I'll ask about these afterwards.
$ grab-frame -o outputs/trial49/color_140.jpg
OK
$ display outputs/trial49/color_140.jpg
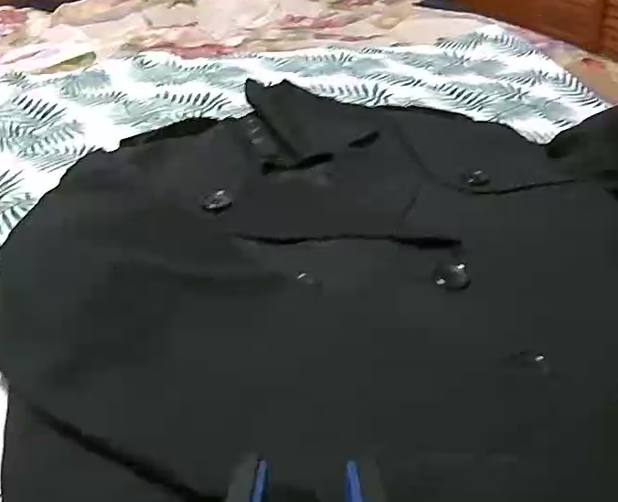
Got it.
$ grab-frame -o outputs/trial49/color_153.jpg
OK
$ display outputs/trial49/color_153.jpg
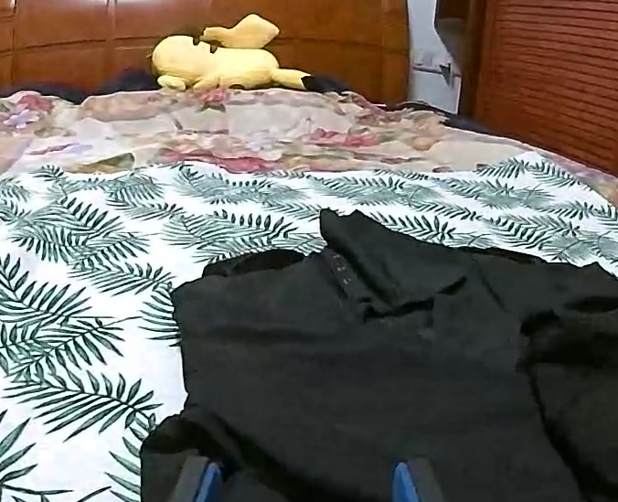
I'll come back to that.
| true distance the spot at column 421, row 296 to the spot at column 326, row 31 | 159.9 centimeters |
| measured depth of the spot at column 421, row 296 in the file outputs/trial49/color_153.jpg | 47.5 centimeters |
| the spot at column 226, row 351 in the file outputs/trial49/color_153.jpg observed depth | 33.6 centimeters |
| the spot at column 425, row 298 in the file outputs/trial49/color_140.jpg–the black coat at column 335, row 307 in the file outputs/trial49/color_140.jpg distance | 5.3 centimeters |
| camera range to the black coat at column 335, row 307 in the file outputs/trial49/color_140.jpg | 30.3 centimeters |
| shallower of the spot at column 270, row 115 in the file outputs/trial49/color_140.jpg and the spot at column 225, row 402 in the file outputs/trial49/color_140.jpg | the spot at column 225, row 402 in the file outputs/trial49/color_140.jpg |
